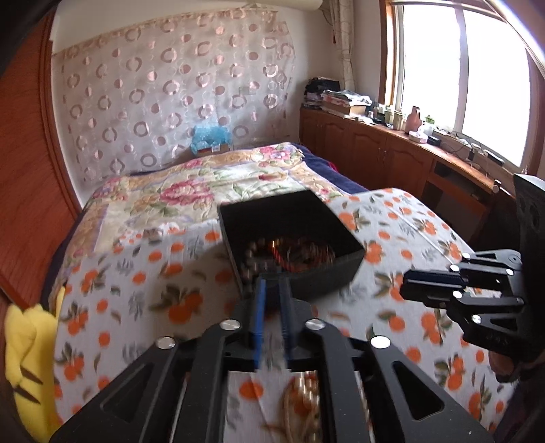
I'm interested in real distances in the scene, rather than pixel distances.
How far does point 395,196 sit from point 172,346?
1.495 ft

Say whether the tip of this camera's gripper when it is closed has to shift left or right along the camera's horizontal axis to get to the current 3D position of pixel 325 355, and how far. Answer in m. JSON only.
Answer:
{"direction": "right", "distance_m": 0.018}

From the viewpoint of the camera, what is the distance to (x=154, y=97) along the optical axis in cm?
133.7

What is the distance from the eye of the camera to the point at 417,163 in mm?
1048

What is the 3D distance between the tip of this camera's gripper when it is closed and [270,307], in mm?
78

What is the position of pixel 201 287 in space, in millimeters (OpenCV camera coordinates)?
(-81, 64, 226)

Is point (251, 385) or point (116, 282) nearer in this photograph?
point (251, 385)

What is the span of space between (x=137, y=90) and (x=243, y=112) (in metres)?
1.06

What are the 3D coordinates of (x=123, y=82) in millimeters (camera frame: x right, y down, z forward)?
(-1281, -1279, 1100)

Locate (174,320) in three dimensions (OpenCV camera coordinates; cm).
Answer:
(-10.3, 9.4, 19.1)

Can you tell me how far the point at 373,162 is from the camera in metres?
1.39

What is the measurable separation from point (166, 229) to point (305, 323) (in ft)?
2.20

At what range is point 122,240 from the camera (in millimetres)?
607

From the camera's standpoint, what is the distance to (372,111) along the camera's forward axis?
1.50 m

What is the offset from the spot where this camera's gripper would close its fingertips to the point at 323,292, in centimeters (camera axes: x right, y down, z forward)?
(5.5, 3.1, 8.4)

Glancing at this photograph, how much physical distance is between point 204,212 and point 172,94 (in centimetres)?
140.6

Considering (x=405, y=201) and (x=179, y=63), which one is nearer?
(x=405, y=201)

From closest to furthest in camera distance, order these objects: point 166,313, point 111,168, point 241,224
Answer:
point 166,313, point 241,224, point 111,168

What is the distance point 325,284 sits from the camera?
0.20 metres

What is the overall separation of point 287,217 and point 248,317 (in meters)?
0.22

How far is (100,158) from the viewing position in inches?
54.32

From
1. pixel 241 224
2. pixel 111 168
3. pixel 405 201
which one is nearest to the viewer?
pixel 241 224

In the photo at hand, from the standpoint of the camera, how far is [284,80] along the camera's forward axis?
5.573ft

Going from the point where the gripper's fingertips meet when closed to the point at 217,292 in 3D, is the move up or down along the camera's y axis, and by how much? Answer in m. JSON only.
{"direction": "down", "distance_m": 0.033}

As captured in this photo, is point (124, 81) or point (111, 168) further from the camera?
point (111, 168)

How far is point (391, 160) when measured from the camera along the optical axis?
1.23 meters

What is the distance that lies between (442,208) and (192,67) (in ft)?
7.97
